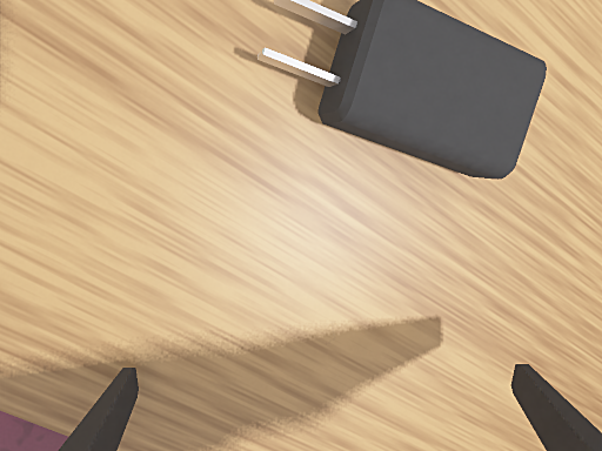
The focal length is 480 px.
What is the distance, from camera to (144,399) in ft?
0.393

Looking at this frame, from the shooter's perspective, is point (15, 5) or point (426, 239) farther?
point (426, 239)

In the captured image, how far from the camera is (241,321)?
12.4cm

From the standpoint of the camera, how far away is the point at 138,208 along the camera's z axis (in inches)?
4.42

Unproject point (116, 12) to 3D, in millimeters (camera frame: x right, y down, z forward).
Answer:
(-40, -47, 105)

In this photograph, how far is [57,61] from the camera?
0.338ft

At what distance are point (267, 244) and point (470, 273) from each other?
0.062m

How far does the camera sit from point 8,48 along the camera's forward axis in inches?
3.95

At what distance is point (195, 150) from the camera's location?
4.48 inches

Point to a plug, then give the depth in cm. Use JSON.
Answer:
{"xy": [423, 85], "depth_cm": 10.6}

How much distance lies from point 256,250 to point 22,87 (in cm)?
6.3

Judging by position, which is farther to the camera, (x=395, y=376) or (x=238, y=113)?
(x=395, y=376)

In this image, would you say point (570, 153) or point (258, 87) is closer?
point (258, 87)

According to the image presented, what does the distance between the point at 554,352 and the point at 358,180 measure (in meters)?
0.089

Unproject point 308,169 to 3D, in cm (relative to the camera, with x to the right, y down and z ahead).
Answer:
(0.2, -1.4, 12.2)

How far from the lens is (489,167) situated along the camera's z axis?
11.5cm

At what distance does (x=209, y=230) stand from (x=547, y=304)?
108 mm

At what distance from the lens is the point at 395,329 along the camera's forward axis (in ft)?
0.448
